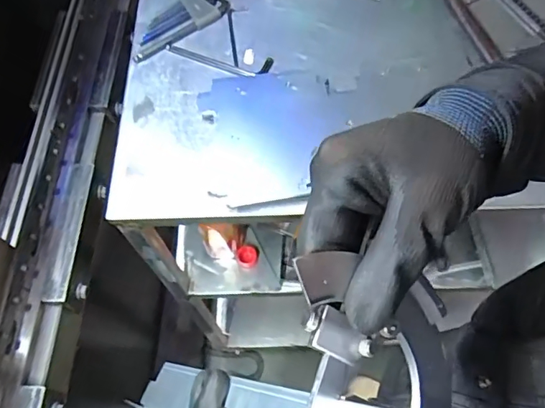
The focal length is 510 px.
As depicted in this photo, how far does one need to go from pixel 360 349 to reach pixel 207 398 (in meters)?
0.143

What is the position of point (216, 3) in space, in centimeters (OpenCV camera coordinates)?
(-8.8, -31.7, 80.9)

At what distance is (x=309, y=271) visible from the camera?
234 mm

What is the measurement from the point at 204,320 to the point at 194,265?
0.243m

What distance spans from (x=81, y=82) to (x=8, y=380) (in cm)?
42.9

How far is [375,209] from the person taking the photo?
24.8 cm

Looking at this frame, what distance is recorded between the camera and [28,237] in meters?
0.636

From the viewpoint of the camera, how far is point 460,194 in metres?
0.234

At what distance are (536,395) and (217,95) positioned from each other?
21.85 inches

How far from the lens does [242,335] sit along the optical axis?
145.2 cm

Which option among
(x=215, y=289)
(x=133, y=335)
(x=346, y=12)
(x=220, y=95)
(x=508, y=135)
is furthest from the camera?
(x=133, y=335)

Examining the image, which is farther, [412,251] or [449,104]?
[449,104]

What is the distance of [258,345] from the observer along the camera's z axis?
1471 millimetres

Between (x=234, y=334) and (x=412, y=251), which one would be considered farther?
(x=234, y=334)

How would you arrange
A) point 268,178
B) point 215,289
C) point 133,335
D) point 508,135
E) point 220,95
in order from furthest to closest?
1. point 133,335
2. point 215,289
3. point 220,95
4. point 268,178
5. point 508,135

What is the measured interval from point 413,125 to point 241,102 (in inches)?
18.77

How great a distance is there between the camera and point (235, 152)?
0.674 meters

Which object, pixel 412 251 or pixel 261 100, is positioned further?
pixel 261 100

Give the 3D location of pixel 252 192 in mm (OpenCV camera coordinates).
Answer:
(-25, -14, 641)

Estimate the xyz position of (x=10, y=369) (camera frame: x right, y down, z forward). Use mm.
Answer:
(-302, 192, 590)

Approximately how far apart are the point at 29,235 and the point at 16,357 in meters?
0.146

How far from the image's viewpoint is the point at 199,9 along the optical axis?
81.0 cm

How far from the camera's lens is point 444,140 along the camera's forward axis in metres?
0.248
